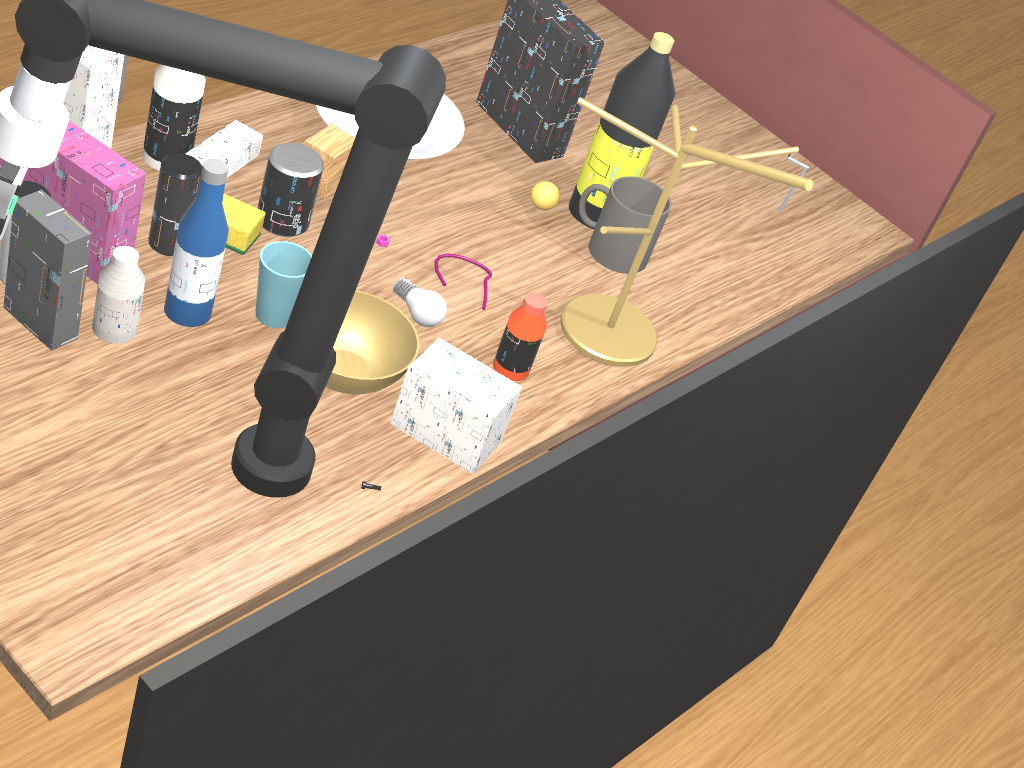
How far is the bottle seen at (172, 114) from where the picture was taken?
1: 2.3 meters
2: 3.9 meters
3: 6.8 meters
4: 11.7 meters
1
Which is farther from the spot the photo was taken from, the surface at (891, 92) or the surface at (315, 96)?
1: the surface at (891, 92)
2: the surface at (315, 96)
1
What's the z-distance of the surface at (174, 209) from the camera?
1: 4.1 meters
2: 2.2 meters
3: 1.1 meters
2
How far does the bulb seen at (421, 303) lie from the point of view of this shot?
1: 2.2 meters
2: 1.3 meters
1
